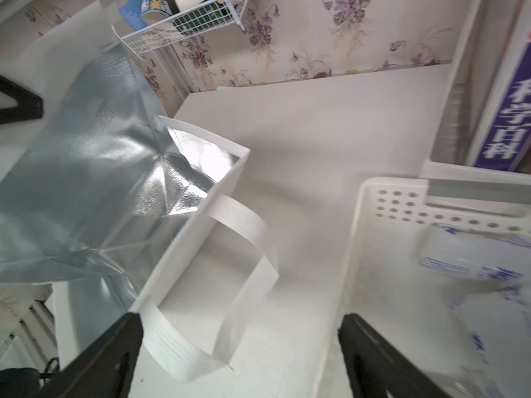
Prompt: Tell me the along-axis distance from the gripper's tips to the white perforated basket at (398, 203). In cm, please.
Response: 17.2

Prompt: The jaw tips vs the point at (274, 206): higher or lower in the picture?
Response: Lower.

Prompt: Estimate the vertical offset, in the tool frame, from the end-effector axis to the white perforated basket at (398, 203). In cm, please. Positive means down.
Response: 3.5

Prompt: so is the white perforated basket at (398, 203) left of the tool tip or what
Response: No.

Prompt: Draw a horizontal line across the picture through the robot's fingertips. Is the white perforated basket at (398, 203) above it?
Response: Yes.

